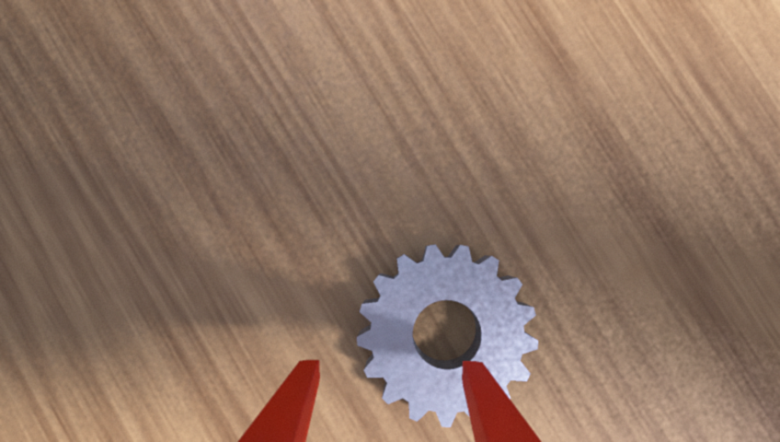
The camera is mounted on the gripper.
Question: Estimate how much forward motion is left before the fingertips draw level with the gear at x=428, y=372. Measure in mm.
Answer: 9 mm

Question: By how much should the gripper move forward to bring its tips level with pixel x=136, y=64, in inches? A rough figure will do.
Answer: 2 in

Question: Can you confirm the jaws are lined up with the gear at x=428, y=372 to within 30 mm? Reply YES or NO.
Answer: YES

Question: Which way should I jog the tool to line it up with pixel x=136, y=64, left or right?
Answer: left

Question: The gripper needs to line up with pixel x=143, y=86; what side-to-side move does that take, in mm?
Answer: 70 mm left

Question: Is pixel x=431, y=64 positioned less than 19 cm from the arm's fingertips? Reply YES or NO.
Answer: YES

